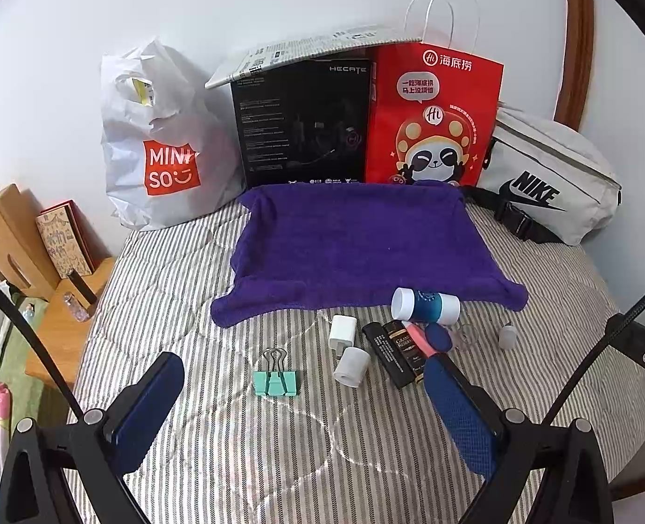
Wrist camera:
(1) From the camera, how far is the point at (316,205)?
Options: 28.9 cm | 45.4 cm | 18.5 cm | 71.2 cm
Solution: 45.4 cm
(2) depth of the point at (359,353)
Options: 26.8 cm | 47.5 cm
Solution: 26.8 cm
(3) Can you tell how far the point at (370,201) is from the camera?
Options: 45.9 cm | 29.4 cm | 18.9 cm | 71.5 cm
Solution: 45.9 cm
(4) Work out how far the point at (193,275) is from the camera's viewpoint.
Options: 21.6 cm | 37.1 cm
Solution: 37.1 cm
